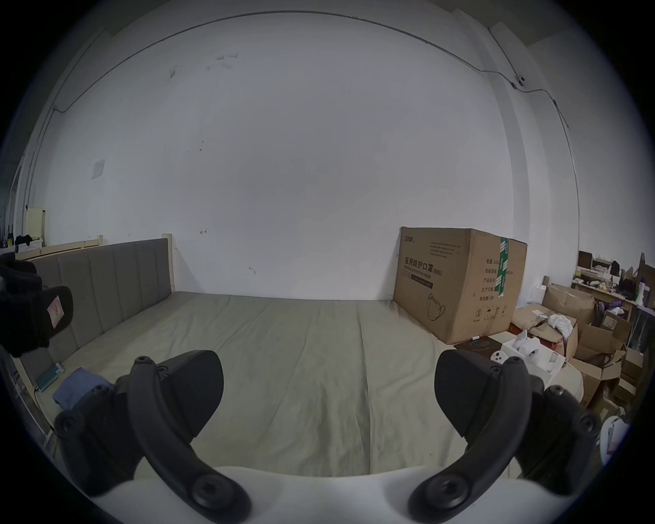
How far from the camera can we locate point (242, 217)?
3.468 ft

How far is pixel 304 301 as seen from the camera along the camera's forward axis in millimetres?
1135

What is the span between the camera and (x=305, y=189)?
1.079 metres

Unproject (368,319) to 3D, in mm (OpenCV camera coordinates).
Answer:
(206, 286, 938)

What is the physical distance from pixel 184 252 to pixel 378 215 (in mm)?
1274

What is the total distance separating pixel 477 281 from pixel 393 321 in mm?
450

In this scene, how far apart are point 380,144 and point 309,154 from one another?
0.467 metres

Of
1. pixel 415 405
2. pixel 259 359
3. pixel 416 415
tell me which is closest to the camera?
pixel 416 415

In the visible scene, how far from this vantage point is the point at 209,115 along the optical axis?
2.941 ft

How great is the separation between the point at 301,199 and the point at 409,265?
748 mm

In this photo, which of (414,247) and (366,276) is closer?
(414,247)

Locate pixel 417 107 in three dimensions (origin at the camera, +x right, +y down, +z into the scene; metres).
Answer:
(0.666, -1.148, 1.037)

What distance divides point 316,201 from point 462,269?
84.6 cm

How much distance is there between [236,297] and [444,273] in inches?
44.06

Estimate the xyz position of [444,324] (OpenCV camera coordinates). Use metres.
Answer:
(0.518, 0.276, 0.727)

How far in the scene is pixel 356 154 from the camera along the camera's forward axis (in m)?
1.075

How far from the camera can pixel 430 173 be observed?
1144 mm

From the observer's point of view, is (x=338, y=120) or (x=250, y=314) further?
(x=338, y=120)

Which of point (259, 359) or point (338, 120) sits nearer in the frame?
point (259, 359)

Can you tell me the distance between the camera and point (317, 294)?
119.3 cm

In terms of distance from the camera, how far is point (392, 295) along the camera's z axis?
1267 millimetres

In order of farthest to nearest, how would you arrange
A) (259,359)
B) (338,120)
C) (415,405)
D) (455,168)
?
(455,168), (338,120), (259,359), (415,405)

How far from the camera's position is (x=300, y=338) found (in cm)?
71.5
